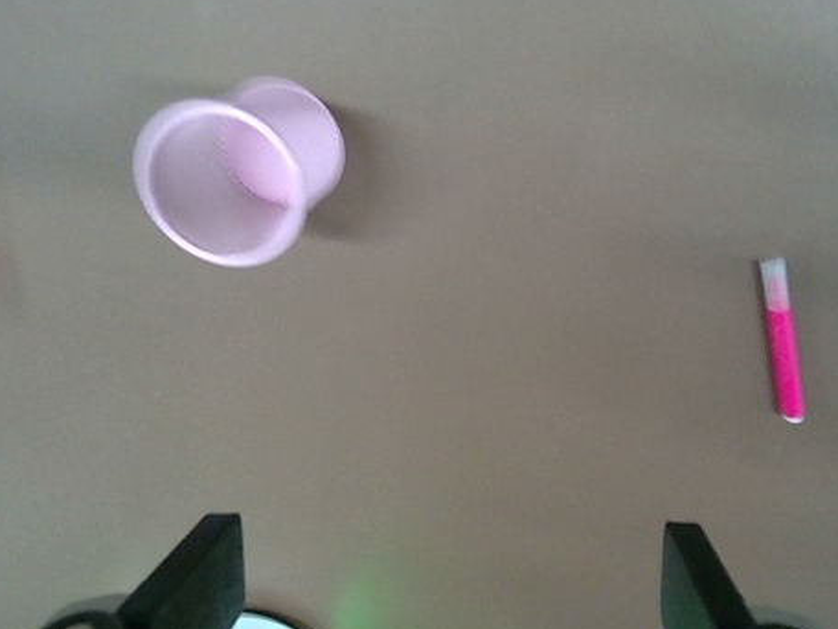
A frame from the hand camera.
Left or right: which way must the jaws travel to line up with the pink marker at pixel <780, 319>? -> right
